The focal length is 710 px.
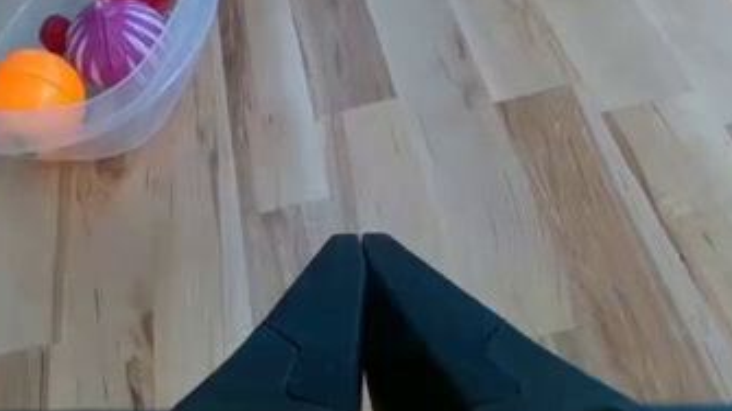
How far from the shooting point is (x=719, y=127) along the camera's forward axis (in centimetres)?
33.3

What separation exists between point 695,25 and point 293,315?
35.3 centimetres

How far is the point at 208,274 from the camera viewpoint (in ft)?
1.05

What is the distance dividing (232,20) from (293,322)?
0.36 m

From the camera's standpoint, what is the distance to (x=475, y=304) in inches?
3.23

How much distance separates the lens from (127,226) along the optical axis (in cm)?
34.0

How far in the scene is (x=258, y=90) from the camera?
0.38 meters

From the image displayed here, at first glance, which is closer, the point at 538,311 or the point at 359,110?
the point at 538,311

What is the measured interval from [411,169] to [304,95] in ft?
0.25

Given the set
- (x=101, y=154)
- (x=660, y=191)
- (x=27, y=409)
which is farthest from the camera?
(x=101, y=154)

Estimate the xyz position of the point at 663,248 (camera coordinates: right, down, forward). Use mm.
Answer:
(120, 17, 305)

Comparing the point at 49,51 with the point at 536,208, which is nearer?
the point at 536,208

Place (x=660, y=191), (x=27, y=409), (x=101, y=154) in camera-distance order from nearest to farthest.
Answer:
(x=27, y=409)
(x=660, y=191)
(x=101, y=154)

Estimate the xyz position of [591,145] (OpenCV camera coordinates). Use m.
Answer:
(0.102, -0.028, 0.335)

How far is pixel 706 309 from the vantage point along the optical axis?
289mm

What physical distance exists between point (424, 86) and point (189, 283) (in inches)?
6.06

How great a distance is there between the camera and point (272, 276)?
1.039ft

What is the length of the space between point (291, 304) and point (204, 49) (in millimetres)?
348

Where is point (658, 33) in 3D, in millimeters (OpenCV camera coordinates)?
(147, -87, 367)

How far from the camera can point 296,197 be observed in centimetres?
33.9

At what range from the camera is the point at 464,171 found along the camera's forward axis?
33.6 cm

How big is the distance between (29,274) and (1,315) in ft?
0.07

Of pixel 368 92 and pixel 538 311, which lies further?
pixel 368 92
